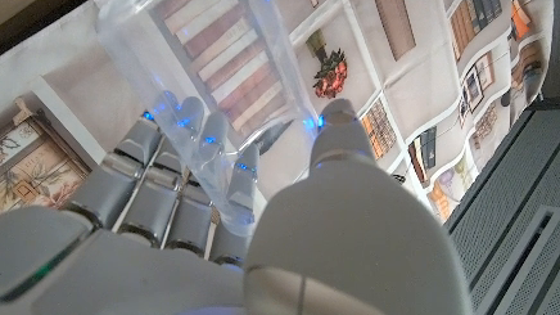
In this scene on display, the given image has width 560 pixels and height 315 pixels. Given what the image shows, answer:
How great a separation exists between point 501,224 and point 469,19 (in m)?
1.152

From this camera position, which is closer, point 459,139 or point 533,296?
point 459,139

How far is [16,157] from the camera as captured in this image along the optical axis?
300 millimetres

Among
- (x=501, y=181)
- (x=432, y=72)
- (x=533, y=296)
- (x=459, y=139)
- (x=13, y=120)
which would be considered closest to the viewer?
(x=13, y=120)

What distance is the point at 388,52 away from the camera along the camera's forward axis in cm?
66.3

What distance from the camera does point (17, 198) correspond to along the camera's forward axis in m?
0.304

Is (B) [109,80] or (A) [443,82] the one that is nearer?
(B) [109,80]

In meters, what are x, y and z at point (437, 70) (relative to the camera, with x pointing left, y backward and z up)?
(-0.348, -0.727, 0.180)

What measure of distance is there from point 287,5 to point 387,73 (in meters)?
0.283

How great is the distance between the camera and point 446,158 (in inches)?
32.54

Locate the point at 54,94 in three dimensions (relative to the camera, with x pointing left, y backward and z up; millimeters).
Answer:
(276, -316, 72)

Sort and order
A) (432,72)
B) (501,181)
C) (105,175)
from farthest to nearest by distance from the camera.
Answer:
(501,181) > (432,72) > (105,175)

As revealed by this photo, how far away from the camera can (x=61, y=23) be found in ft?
1.002

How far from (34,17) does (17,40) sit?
3.3cm

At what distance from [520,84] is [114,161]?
120.4 centimetres

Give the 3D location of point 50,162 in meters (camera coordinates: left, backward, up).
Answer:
(0.294, -0.325, -0.005)

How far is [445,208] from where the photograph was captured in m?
0.851

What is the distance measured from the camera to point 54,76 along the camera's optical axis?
1.026 ft

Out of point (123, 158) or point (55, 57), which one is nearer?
point (123, 158)

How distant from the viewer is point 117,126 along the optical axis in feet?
1.187

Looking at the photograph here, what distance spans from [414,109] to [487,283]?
108.7 cm

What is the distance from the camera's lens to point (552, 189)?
160.9 centimetres

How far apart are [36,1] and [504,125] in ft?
3.824
